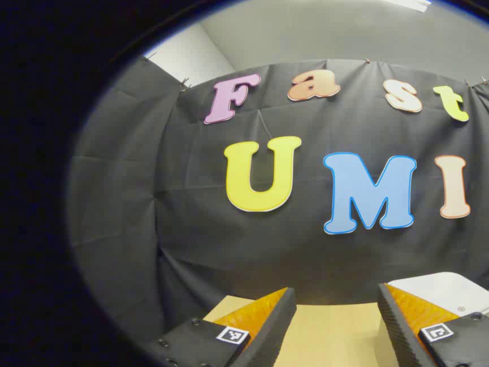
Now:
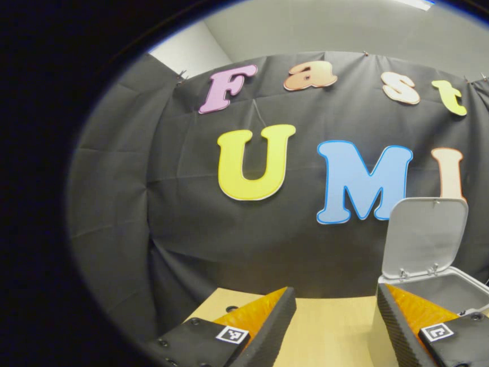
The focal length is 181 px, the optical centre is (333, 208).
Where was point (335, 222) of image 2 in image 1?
[342, 232]
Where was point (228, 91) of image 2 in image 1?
[233, 101]
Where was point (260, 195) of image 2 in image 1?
[268, 206]
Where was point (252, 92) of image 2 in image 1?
[257, 102]
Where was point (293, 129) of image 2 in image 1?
[298, 141]
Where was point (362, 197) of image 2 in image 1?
[368, 207]
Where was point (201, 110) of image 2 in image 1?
[206, 120]
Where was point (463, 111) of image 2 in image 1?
[465, 117]
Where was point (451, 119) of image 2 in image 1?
[453, 125]
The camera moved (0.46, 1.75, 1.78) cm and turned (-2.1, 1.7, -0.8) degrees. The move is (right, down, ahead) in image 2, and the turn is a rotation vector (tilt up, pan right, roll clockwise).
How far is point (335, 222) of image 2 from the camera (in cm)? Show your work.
Same point in image 1: (342, 232)
Lens distortion: small
With the camera's turn undone = (342, 232) rotated by (2.1, -1.7, 0.8) degrees = (336, 225)
Shift in y = 225 − 222 = 3 px, too small to triangulate
Estimated depth ≈ 67.7 cm
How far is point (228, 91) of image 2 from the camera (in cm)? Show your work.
Same point in image 1: (233, 101)
Lens distortion: too large to triangulate
Estimated depth ≈ 60.7 cm
